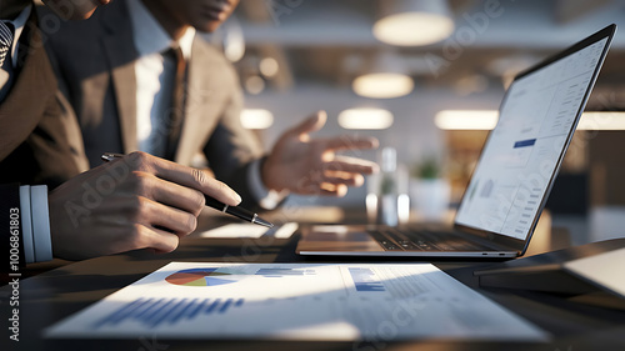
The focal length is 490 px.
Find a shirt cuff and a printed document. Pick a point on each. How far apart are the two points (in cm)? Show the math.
Shirt cuff: at (35, 224), depth ≈ 36.1 cm
Printed document: at (298, 304), depth ≈ 26.3 cm
Offset across the image ≈ 19.8 cm
Depth offset = 36.1 − 26.3 = 9.8 cm
Distance = √(offset across the image² + depth offset²) = √(19.8² + 9.8²) = 22.1 cm
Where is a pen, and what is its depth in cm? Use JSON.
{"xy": [214, 201], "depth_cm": 38.0}
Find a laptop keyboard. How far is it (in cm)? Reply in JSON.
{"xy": [423, 241], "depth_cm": 45.3}
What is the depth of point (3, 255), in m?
0.350
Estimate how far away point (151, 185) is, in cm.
36.2
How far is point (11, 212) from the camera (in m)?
0.352
